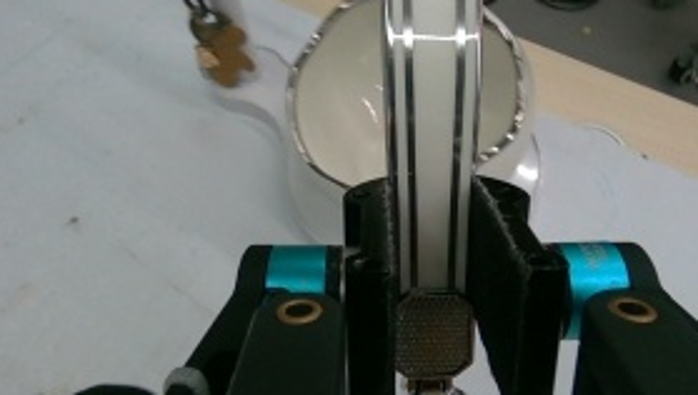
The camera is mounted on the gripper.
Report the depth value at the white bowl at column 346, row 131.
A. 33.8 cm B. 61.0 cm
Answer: A
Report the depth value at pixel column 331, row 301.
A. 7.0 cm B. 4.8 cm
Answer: A
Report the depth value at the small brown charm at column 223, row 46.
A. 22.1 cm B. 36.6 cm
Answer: B
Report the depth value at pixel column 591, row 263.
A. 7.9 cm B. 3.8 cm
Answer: A
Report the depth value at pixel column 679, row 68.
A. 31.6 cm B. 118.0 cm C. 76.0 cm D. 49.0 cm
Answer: B
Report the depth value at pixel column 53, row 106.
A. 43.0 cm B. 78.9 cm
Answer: A
